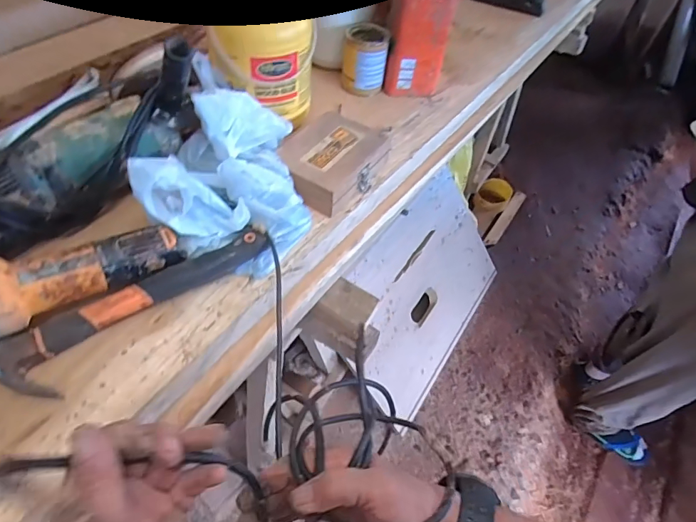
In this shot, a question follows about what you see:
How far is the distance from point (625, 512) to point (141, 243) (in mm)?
1571

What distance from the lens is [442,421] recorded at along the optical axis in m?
1.412

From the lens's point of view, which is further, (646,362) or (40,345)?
(646,362)

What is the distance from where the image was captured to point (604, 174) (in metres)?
2.083

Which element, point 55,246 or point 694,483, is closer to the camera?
point 55,246

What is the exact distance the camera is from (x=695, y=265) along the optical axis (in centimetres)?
99.2

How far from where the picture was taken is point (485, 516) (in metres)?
0.340

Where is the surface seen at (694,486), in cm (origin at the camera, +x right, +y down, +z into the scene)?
(106.2, 68.9, 137.3)

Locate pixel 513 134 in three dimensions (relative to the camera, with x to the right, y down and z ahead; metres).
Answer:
(0.768, -0.587, 2.040)

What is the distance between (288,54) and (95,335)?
1.506 feet

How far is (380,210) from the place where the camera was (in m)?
0.721

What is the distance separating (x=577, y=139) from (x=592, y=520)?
158.0 cm

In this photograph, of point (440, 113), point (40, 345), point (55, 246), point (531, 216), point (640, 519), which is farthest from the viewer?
point (531, 216)

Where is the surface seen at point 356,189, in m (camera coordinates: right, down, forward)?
(0.013, -0.109, 0.665)

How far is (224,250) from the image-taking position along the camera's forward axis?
1.805 feet

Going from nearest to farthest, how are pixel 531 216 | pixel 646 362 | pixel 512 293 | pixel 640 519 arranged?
pixel 646 362 < pixel 640 519 < pixel 512 293 < pixel 531 216

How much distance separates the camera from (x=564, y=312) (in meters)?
1.676

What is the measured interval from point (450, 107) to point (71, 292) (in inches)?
27.56

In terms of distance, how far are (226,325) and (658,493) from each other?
5.046 ft

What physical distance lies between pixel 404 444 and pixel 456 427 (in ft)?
0.594

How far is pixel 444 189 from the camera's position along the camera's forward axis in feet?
5.073

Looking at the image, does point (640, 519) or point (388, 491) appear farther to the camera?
point (640, 519)

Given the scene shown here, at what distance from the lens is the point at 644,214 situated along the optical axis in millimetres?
2104
